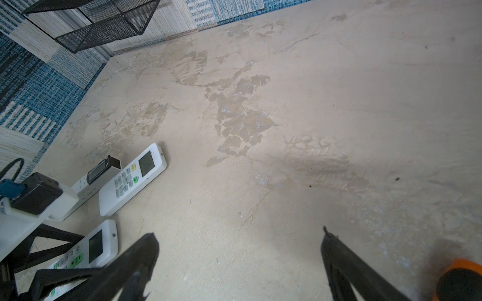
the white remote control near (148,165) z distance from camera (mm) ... 280
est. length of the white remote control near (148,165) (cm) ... 14
